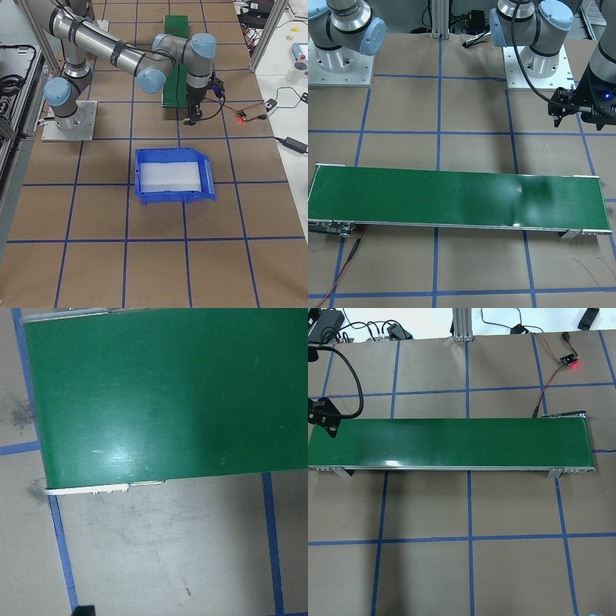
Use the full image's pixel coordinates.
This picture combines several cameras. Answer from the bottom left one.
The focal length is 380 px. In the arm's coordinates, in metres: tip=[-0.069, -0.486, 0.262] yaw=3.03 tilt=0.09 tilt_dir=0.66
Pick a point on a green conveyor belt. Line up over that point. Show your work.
Green conveyor belt: at (242, 385)
Where the gripper would land: (206, 487)
Offset right in the picture ≈ 0.032 m
Offset up in the picture ≈ 0.106 m
Picture right, in the arm's axes = (cos(yaw), sin(yaw)) = (cos(3.03), sin(3.03)) = (-0.994, 0.111)
Picture up, in the arm's axes = (-sin(yaw), cos(yaw)) = (-0.111, -0.994)
Move = offset right · picture right + offset up · picture up = 0.032 · (-0.994, 0.111) + 0.106 · (-0.111, -0.994) = (-0.044, -0.102) m
Target = tip + move = (-0.069, -0.486) + (-0.044, -0.102) = (-0.113, -0.588) m
Length of the move = √((-0.044)² + (-0.102)²) = 0.111 m
Lined up already (within 0.02 m)? 0.111 ≥ 0.02, so no
